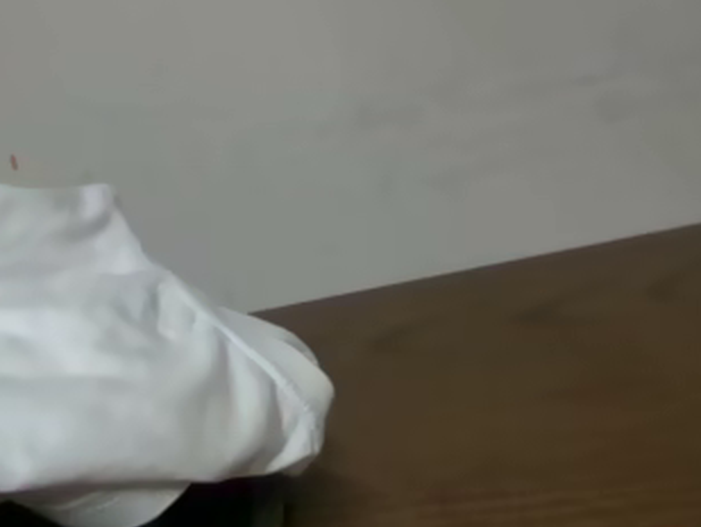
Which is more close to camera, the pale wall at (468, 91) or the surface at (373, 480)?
surface at (373, 480)
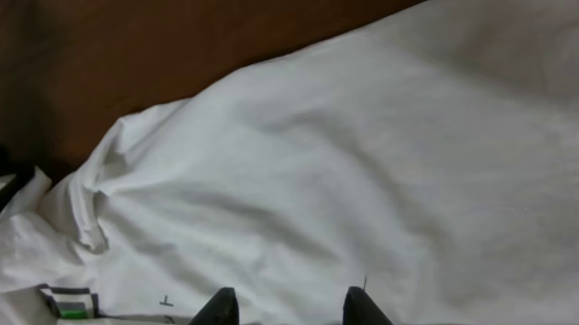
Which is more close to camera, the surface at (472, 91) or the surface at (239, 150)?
surface at (472, 91)
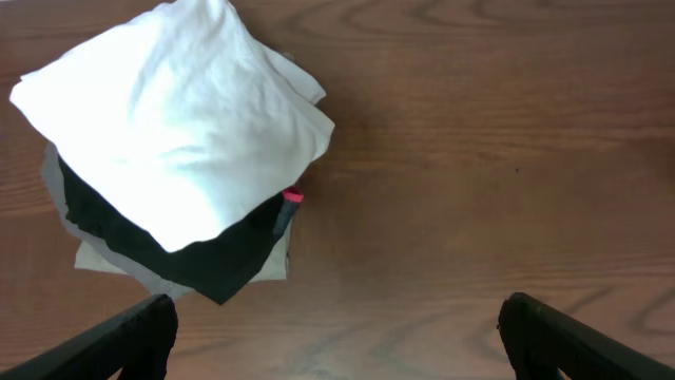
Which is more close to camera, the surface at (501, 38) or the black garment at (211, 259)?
black garment at (211, 259)
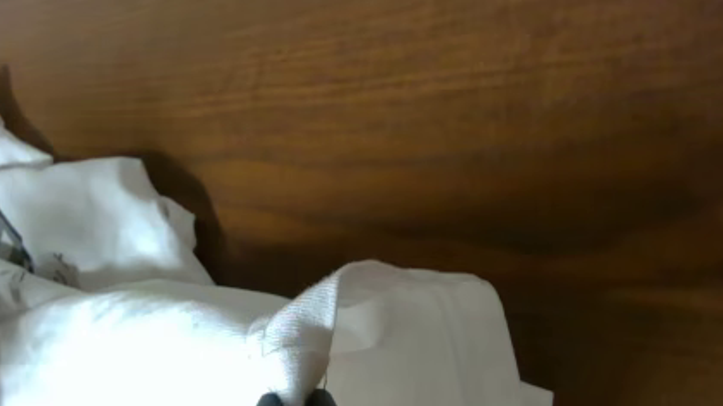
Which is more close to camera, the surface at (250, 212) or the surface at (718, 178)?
surface at (718, 178)
